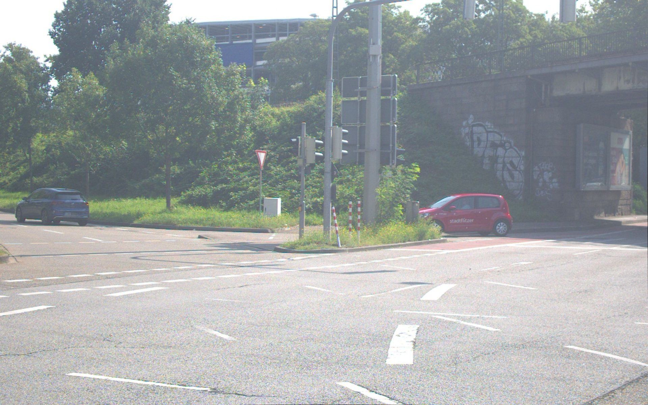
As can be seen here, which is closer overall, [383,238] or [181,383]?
[181,383]

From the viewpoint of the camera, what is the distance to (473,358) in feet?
37.0

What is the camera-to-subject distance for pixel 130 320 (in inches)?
566

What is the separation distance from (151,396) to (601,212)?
144ft

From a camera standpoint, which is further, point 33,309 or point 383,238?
point 383,238

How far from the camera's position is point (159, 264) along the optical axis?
78.0ft

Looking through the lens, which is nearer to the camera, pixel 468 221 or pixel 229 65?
pixel 468 221

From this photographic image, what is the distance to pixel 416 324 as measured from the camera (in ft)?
45.9

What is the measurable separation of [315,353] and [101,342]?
233 centimetres

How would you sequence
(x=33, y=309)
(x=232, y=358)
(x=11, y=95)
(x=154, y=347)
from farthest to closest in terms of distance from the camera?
(x=11, y=95) > (x=33, y=309) > (x=154, y=347) > (x=232, y=358)

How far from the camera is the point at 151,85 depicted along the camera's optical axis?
49187mm

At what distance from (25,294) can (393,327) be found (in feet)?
21.7

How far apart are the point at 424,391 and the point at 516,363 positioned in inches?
79.6

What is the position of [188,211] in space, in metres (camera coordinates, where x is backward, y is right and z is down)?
(-50.45, -5.84, 0.55)

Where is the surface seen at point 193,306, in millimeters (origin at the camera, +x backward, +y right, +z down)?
(-15821, -1762, 1474)

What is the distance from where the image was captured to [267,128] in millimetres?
56344

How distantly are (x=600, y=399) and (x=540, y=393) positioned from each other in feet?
1.59

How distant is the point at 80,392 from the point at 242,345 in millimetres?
2927

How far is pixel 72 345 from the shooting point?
12076 mm

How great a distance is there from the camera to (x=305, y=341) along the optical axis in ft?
40.8

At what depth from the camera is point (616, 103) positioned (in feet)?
171

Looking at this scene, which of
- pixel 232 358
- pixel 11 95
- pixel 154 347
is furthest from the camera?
pixel 11 95

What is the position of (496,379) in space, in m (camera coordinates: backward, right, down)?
(-9.98, 1.51, 1.56)
